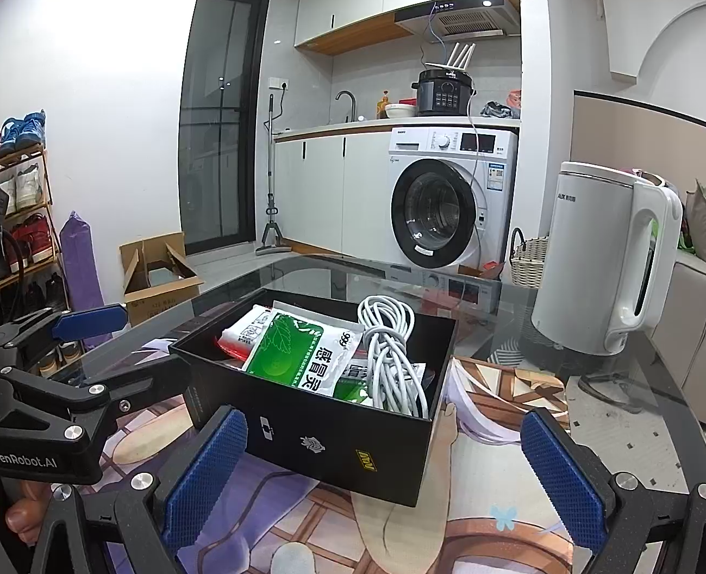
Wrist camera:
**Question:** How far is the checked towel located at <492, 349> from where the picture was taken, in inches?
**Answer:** No checked towel in view, so I can't say.

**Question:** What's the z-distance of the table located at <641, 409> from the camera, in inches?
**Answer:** Looks like 8.8 inches.

